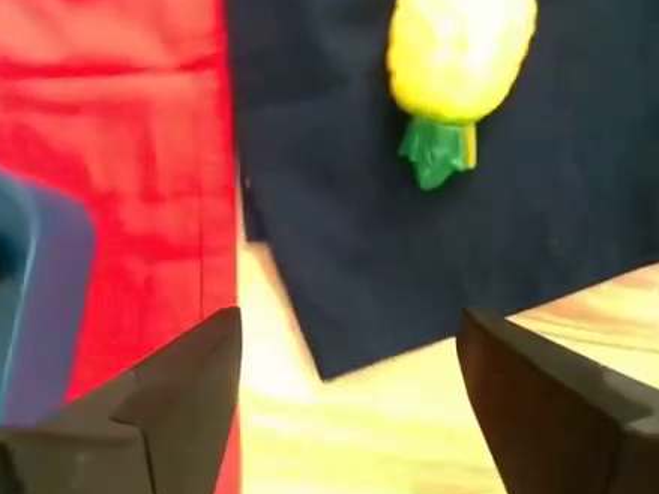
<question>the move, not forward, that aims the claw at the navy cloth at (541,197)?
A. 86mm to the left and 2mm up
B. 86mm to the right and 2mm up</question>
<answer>B</answer>
